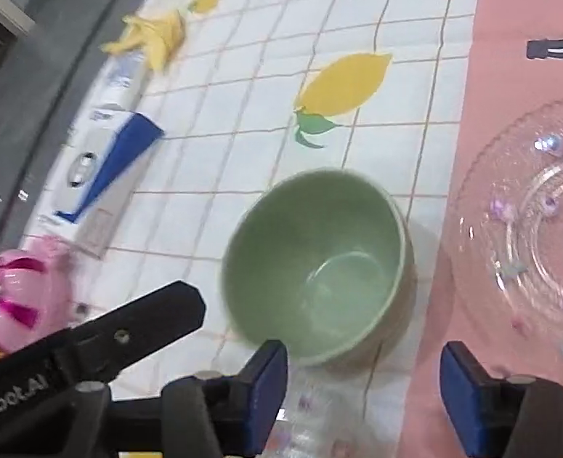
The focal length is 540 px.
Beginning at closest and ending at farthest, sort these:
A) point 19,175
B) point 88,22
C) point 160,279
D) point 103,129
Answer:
point 160,279, point 103,129, point 19,175, point 88,22

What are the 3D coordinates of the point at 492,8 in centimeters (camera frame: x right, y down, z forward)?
(12.7, -13.7, 29.8)

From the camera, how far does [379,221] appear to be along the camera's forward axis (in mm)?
250

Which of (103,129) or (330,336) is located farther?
(103,129)

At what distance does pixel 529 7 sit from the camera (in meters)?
0.28

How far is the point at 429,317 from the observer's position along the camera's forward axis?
24.5 cm

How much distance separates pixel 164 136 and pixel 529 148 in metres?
0.27

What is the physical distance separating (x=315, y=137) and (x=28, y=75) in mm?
1763

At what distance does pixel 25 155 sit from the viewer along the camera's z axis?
1474 millimetres

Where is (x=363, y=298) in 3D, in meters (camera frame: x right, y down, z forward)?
(0.039, 0.034, 0.260)

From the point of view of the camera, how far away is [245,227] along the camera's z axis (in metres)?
0.27

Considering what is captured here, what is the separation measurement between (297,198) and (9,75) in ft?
6.66

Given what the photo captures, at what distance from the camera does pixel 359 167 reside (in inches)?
11.87

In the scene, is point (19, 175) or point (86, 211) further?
point (19, 175)

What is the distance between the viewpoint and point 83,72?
1482mm

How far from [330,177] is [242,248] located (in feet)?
0.18

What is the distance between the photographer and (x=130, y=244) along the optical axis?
0.38 m

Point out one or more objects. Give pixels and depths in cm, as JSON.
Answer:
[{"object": "green bowl", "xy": [319, 265], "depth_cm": 27.8}]
